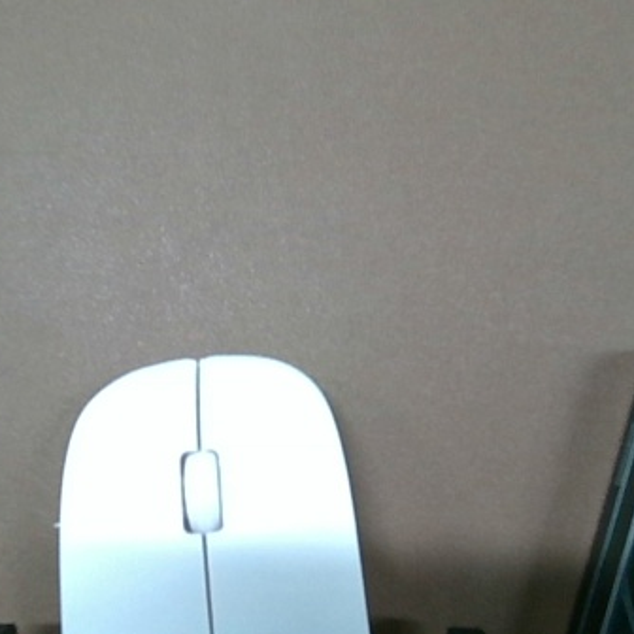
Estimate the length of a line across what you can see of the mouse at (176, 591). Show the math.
Physical size: about 5.5 cm
Endpoints: (61, 600), (362, 579)
Size in pixels = sqrt((362 - 61)^2 + (600 - 579)^2) = 302 px
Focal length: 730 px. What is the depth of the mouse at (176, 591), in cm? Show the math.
Depth = focal length * physical size / size in pixels = 730 * 5.5 / 302 = 13.3 cm
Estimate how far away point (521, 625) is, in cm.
15.3
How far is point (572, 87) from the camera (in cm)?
16.1
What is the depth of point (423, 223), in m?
0.160
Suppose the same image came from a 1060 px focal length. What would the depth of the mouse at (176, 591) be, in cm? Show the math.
Depth = focal length * physical size / size in pixels = 1060 * 5.5 / 302 = 19.3 cm
